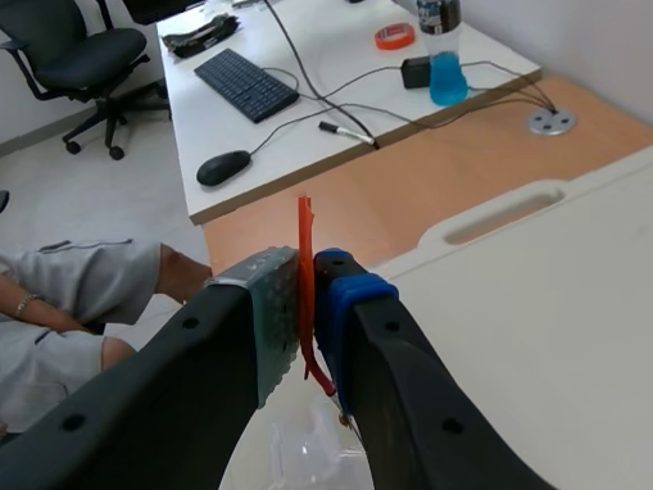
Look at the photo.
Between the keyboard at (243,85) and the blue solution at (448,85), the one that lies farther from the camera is the keyboard.
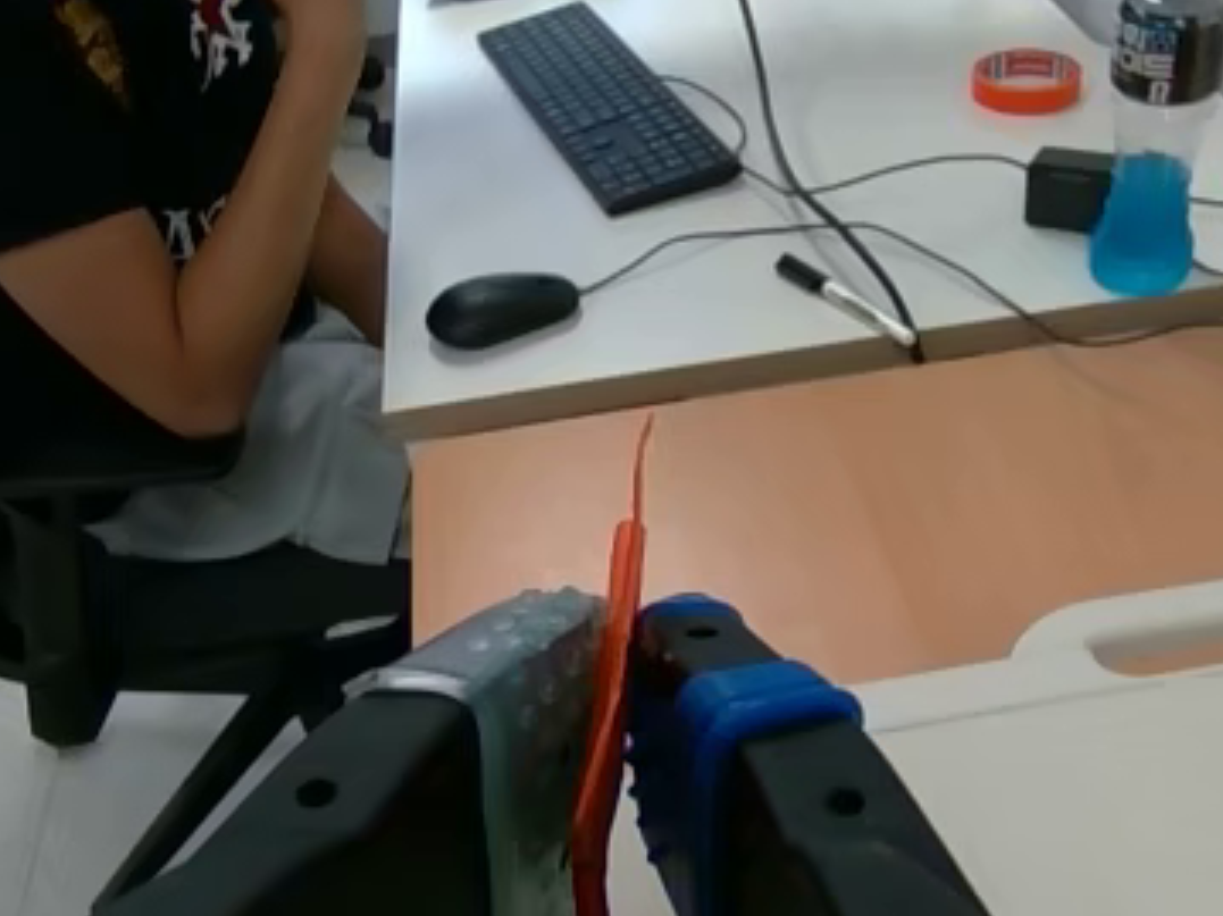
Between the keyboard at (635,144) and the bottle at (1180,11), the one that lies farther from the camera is the keyboard.
